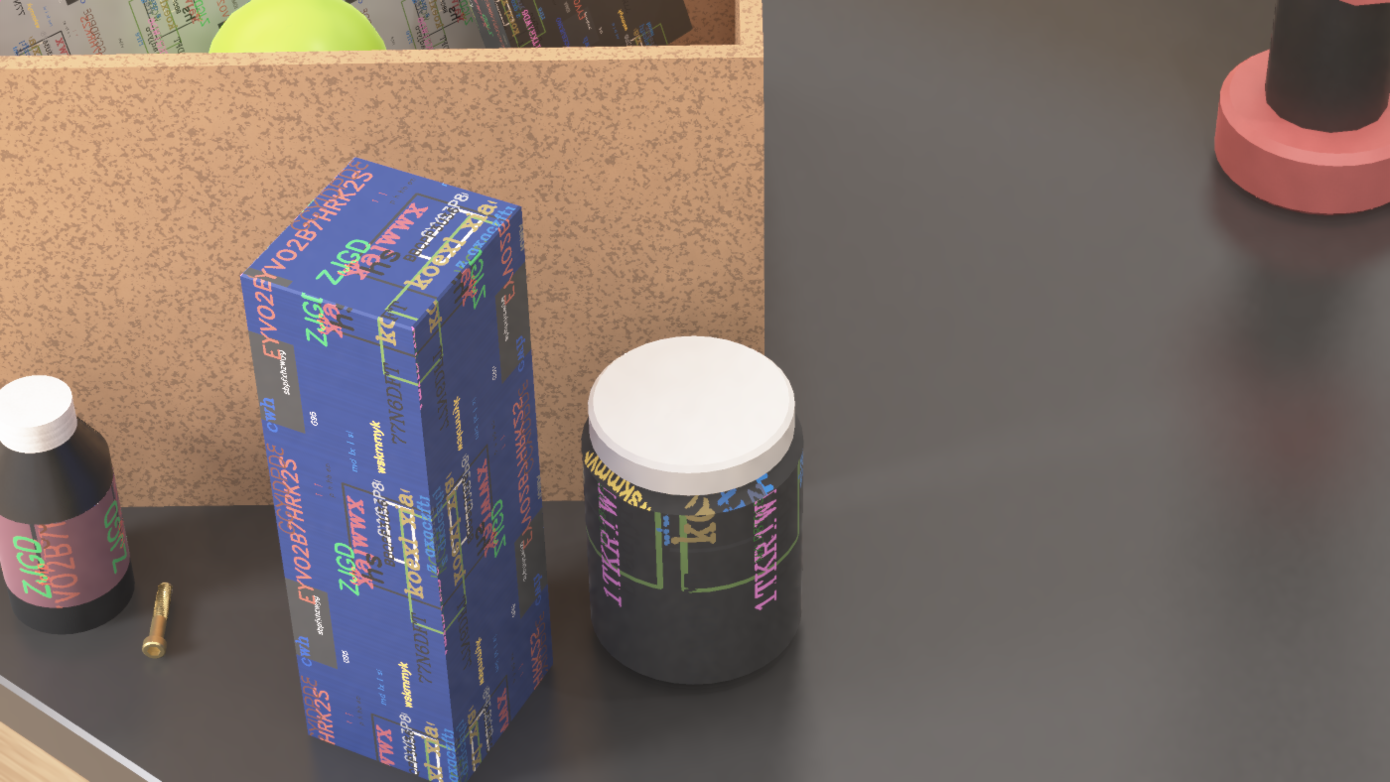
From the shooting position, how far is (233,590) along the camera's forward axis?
1.211 m

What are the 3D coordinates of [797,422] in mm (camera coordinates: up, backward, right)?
(-12, -1137, 39)

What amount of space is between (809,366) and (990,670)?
0.193 meters

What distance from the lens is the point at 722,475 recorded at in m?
1.095

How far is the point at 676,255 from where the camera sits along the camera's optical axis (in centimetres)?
116.3

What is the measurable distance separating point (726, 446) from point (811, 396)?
19.9cm

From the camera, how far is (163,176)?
1138 mm

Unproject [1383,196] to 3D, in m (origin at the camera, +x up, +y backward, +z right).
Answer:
(0.089, -1.379, 0.314)

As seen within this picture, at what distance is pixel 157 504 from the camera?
124.9 centimetres

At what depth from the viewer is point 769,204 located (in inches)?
54.98

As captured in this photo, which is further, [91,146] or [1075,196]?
[1075,196]

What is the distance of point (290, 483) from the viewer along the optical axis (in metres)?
1.060

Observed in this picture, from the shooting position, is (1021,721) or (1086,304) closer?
(1021,721)

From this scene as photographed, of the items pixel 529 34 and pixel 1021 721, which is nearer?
pixel 1021 721

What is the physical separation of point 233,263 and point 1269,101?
502mm

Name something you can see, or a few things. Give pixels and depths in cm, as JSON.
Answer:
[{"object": "bottle", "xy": [59, 513], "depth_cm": 115.3}, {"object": "box", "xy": [404, 464], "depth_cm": 102.4}]

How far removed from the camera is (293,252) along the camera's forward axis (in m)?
1.011

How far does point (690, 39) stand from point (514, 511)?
41.4 centimetres
